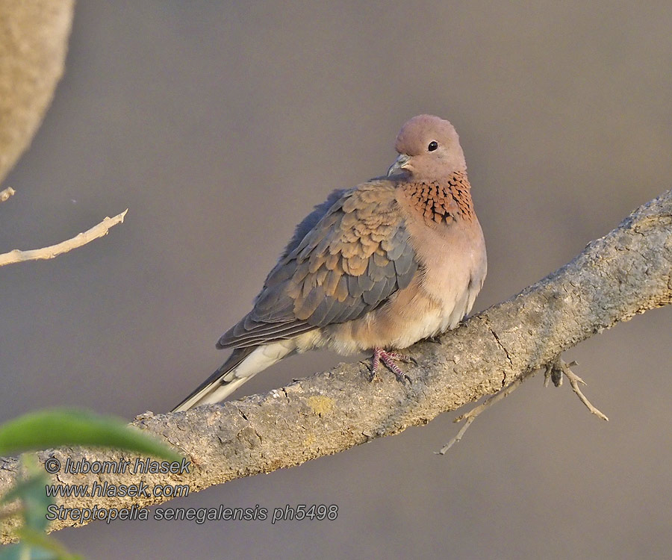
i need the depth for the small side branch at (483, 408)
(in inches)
23.2 in

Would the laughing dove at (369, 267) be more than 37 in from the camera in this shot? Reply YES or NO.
NO

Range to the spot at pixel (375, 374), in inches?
22.3 in

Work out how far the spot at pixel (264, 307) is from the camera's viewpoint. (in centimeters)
64.9 cm

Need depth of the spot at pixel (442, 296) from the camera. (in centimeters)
63.0 cm

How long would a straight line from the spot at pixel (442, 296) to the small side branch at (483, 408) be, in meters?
0.075 m

